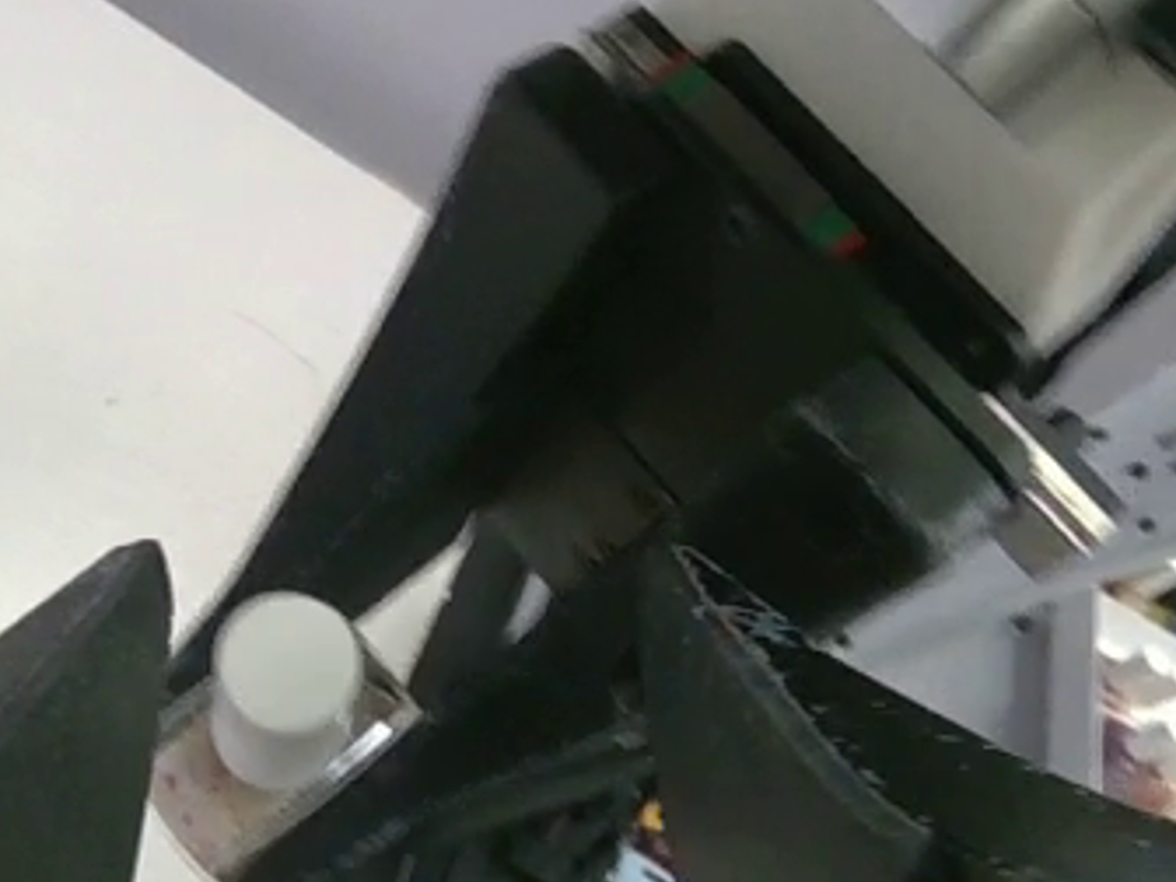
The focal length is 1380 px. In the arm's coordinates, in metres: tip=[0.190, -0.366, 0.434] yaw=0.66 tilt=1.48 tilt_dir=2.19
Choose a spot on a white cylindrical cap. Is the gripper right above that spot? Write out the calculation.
White cylindrical cap: at (288, 652)
Going straight down, the gripper lands at: (345, 626)
Error right in the image ≈ -0.007 m
Error up in the image ≈ -0.004 m
Image right, in the arm's axes = (cos(yaw), sin(yaw)) = (cos(0.66), sin(0.66)) = (0.790, 0.613)
Image up, in the arm's axes = (-sin(yaw), cos(yaw)) = (-0.613, 0.790)
Move = error right × image right + error up × image up = -0.007 × (0.790, 0.613) + (-0.004) × (-0.613, 0.790) = (-0.003, -0.007) m
Goal = tip + move = (0.190, -0.366) + (-0.003, -0.007) = (0.187, -0.373) m
Distance to move = √((-0.003)² + (-0.007)²) = 0.008 m
Lined up (within 0.02 m)? 0.008 < 0.02, so yes
